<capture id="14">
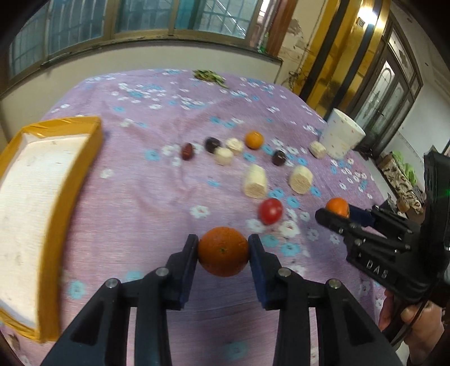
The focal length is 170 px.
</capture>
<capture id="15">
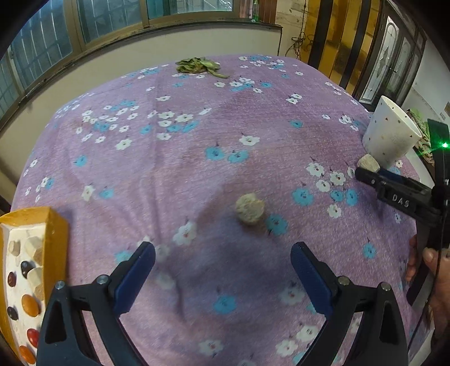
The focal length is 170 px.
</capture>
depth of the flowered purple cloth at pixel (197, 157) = 198 mm
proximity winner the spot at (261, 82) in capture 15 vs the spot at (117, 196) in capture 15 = The spot at (117, 196) in capture 15
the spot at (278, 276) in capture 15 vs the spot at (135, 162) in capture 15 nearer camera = The spot at (278, 276) in capture 15
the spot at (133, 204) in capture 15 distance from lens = 167 mm
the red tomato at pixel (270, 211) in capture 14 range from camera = 188 mm
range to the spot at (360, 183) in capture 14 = 333 mm
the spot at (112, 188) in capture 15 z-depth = 178 mm
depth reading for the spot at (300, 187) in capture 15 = 181 mm
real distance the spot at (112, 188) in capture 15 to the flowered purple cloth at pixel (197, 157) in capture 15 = 110 mm
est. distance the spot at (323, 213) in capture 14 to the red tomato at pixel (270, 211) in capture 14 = 60 mm
